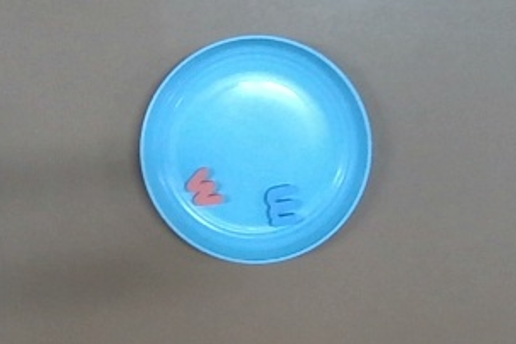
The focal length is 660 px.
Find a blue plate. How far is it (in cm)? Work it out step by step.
Pixel: (256, 135)
Edges: (140, 149), (370, 149)
Size in the image = 370 - 140 = 230 px
Real size ~ 19.7 cm
Distance = focal length * real size / size in the image = 660 * 19.7 / 230 = 56.5 cm
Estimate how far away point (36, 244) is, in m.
0.606
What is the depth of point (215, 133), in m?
0.580
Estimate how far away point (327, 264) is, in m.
0.610
